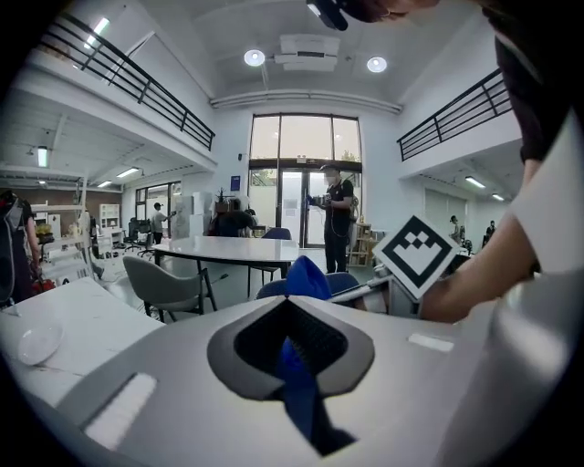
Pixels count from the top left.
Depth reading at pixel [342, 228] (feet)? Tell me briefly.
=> The depth of pixel [342, 228] is 5.9ft.
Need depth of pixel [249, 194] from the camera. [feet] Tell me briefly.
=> The z-distance from the camera to pixel [249, 194] is 13.6ft.
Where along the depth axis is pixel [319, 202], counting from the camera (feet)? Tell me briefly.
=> In this image, the depth of pixel [319, 202] is roughly 5.8ft.
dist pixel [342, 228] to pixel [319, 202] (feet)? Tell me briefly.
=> The distance of pixel [342, 228] from pixel [319, 202] is about 1.6ft.
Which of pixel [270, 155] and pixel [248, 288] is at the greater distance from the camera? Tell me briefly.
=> Of pixel [270, 155] and pixel [248, 288], the one with the larger depth is pixel [270, 155].
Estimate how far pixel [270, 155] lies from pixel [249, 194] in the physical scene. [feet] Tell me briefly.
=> The direct distance between pixel [249, 194] and pixel [270, 155] works out to 4.6ft.
